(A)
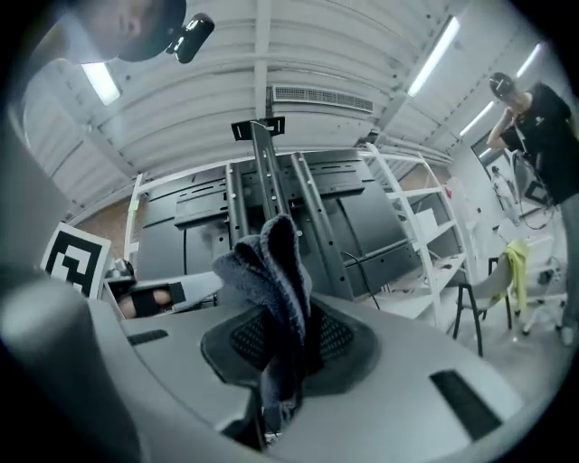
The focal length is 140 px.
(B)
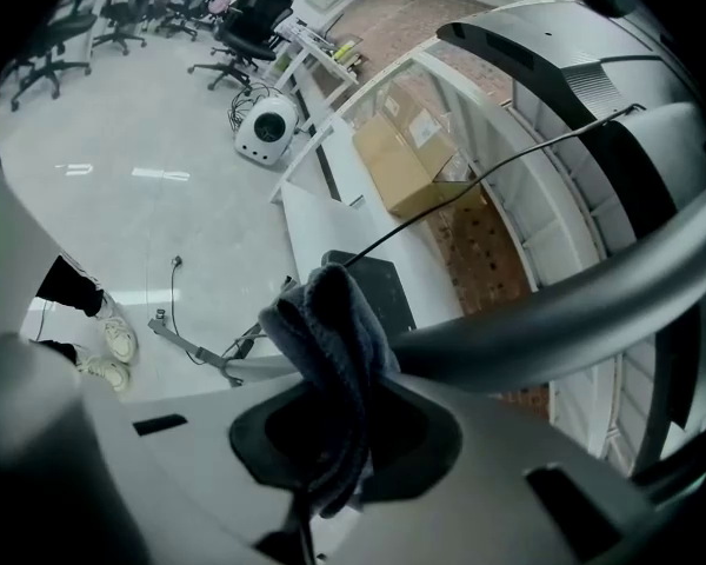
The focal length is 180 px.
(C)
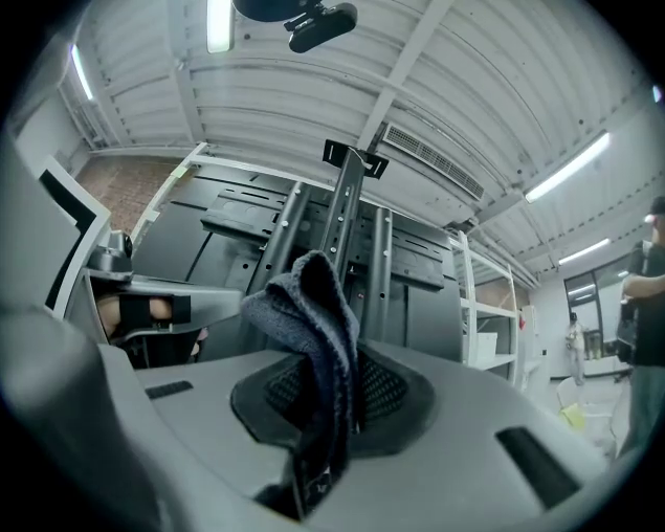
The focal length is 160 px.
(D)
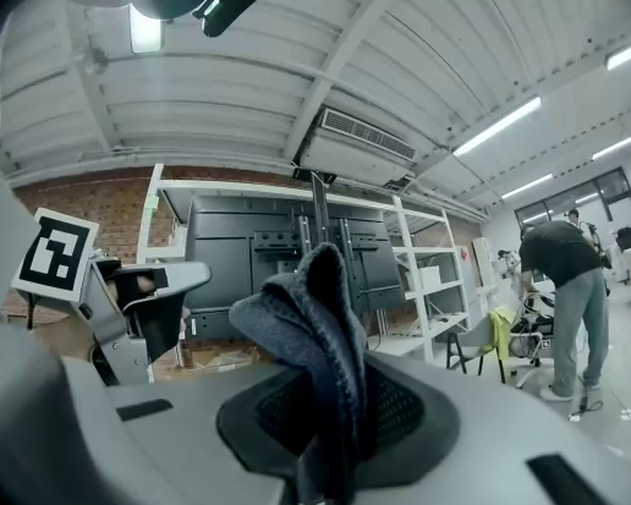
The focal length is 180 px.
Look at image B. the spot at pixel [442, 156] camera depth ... 327 millimeters
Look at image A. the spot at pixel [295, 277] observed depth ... 82 millimeters
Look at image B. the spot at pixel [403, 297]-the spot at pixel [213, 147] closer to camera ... the spot at pixel [403, 297]
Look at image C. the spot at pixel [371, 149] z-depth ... 1281 millimeters
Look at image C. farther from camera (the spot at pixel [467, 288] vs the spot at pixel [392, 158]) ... the spot at pixel [392, 158]
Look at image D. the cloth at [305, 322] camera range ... 77 millimeters
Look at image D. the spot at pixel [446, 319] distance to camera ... 1663 millimeters
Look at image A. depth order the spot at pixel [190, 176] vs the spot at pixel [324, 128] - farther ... the spot at pixel [324, 128]
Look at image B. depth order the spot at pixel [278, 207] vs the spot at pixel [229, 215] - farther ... the spot at pixel [278, 207]
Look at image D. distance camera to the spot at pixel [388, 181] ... 2346 millimeters
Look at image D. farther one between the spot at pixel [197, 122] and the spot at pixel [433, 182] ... the spot at pixel [433, 182]
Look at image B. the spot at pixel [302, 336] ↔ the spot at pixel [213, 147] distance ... 1220 millimeters
